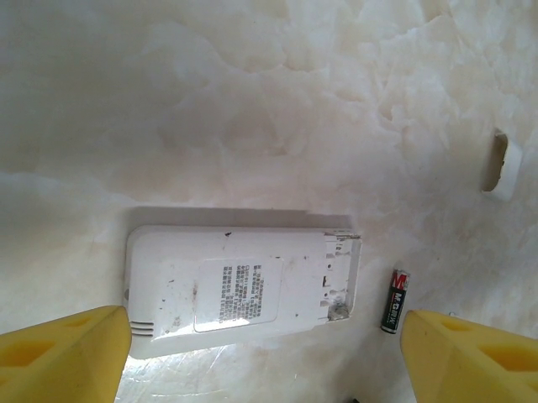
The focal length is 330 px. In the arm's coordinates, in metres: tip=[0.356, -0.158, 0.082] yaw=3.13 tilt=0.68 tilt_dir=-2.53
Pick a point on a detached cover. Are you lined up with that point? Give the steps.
Detached cover: pixel (500, 165)
Spot straight below the gripper: (197, 278)
Offset right in the picture ≈ 0.290 m
Offset up in the picture ≈ 0.054 m
Picture right, in the arm's axes = (cos(yaw), sin(yaw)) = (cos(3.13), sin(3.13)) = (-1.000, 0.012)
Picture up, in the arm's axes = (-sin(yaw), cos(yaw)) = (-0.012, -1.000)
Move = offset right · picture right + offset up · picture up = 0.290 · (-1.000, 0.012) + 0.054 · (-0.012, -1.000) = (-0.291, -0.051) m
Target = tip + move = (0.356, -0.158) + (-0.291, -0.051) = (0.065, -0.209) m
Length of the move = √((-0.291)² + (-0.051)²) = 0.295 m
Lined up (within 0.02 m)? 0.295 ≥ 0.02, so no
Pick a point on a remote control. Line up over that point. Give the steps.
Remote control: pixel (244, 290)
Spot straight below the gripper: (197, 278)
Offset right in the picture ≈ 0.022 m
Offset up in the picture ≈ -0.008 m
Picture right, in the arm's axes = (cos(yaw), sin(yaw)) = (cos(3.13), sin(3.13)) = (-1.000, 0.012)
Picture up, in the arm's axes = (-sin(yaw), cos(yaw)) = (-0.012, -1.000)
Move = offset right · picture right + offset up · picture up = 0.022 · (-1.000, 0.012) + (-0.008) · (-0.012, -1.000) = (-0.022, 0.008) m
Target = tip + move = (0.356, -0.158) + (-0.022, 0.008) = (0.334, -0.150) m
Length of the move = √((-0.022)² + 0.008²) = 0.023 m
Lined up already (within 0.02 m)? 0.023 ≥ 0.02, so no
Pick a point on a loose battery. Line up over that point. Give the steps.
Loose battery: pixel (395, 290)
Spot straight below the gripper: (197, 278)
Offset right in the picture ≈ 0.145 m
Offset up in the picture ≈ -0.033 m
Picture right, in the arm's axes = (cos(yaw), sin(yaw)) = (cos(3.13), sin(3.13)) = (-1.000, 0.012)
Picture up, in the arm's axes = (-sin(yaw), cos(yaw)) = (-0.012, -1.000)
Move = offset right · picture right + offset up · picture up = 0.145 · (-1.000, 0.012) + (-0.033) · (-0.012, -1.000) = (-0.145, 0.035) m
Target = tip + move = (0.356, -0.158) + (-0.145, 0.035) = (0.211, -0.123) m
Length of the move = √((-0.145)² + 0.035²) = 0.149 m
Lined up already (within 0.02 m)? 0.149 ≥ 0.02, so no
